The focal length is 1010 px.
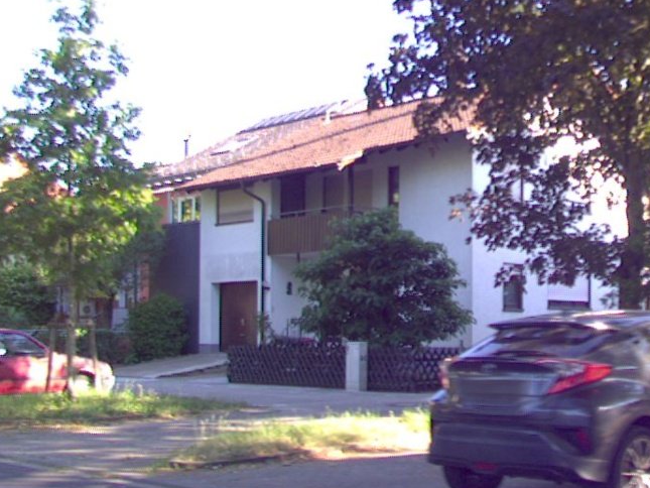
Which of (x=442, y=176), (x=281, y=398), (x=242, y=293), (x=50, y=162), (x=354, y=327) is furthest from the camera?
(x=242, y=293)

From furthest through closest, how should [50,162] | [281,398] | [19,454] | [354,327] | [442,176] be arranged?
[442,176] > [354,327] > [281,398] > [50,162] > [19,454]

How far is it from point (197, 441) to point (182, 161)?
31723mm

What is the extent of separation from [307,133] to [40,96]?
18.0 m

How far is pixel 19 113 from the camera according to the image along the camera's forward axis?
16927 millimetres

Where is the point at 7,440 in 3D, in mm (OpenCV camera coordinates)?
(-4032, 2501, 13851)

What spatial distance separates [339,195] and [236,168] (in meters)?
4.35

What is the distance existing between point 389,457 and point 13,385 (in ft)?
32.2

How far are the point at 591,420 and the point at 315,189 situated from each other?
23968 mm

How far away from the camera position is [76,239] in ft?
57.0

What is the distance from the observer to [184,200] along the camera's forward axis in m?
38.5

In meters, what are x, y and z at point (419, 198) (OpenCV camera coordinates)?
(2.59, -1.20, 27.08)

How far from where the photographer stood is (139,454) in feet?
40.0

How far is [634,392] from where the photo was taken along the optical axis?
6963 millimetres

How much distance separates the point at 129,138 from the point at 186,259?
1552cm

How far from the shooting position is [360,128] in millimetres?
31795

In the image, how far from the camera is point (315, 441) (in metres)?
11.3

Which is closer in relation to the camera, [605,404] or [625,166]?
[605,404]

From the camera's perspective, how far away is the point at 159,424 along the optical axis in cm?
1543

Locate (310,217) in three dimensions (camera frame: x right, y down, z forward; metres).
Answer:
(-0.33, -0.77, 30.60)

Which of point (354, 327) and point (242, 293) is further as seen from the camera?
point (242, 293)

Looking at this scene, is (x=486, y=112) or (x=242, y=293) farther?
(x=242, y=293)

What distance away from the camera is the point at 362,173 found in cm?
2898
